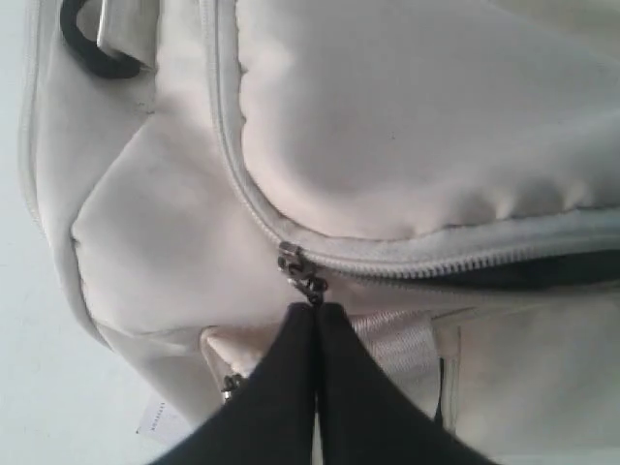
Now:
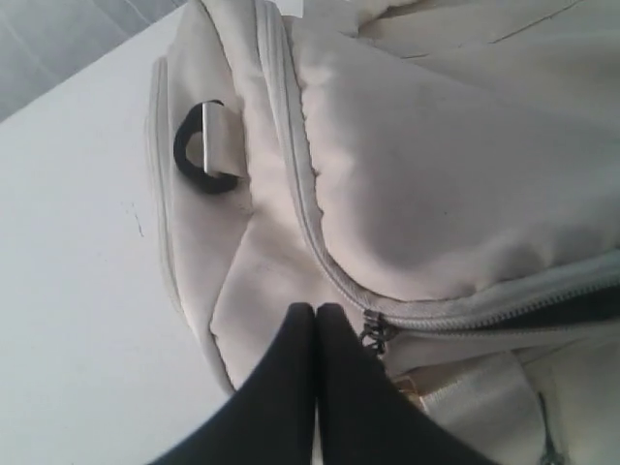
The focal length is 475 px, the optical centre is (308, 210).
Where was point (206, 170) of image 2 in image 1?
[100, 44]
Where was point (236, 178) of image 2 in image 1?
[139, 65]
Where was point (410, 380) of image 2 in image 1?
hidden
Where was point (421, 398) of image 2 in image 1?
hidden
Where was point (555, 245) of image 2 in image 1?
[513, 197]
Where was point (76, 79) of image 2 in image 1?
out of view
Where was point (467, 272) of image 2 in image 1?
[408, 212]
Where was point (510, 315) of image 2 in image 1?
[448, 269]
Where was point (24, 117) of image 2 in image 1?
out of view
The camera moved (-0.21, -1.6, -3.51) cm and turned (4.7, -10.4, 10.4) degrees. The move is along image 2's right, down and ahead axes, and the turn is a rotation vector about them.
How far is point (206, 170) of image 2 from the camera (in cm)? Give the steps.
Match in image 1: (100, 44)
Lens distortion: small
Corrected for the turn = (100, 44) rotated by (-4.7, 10.4, -10.4) degrees = (179, 124)
Disparity in y = 124 - 170 = -46 px
Pixels from centre = 124 - 210 = -86 px
Depth = (focal length × move down - pixels from centre × move ahead) / disparity = (475 × (-1.6) - (-86) × (-3.51)) / (-46) = (-760 - 301.86) / (-46) = -1061.86 / (-46) = 23.1 cm
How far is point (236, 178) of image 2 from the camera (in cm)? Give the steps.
Match in image 1: (139, 65)
Lens distortion: small
Corrected for the turn = (139, 65) rotated by (-4.7, 10.4, -10.4) degrees = (215, 135)
Disparity in y = 135 - 178 = -43 px
Pixels from centre = 135 - 210 = -75 px
Depth = (focal length × move down - pixels from centre × move ahead) / disparity = (475 × (-1.6) - (-75) × (-3.51)) / (-43) = (-760 - 263.25) / (-43) = -1023.25 / (-43) = 23.8 cm
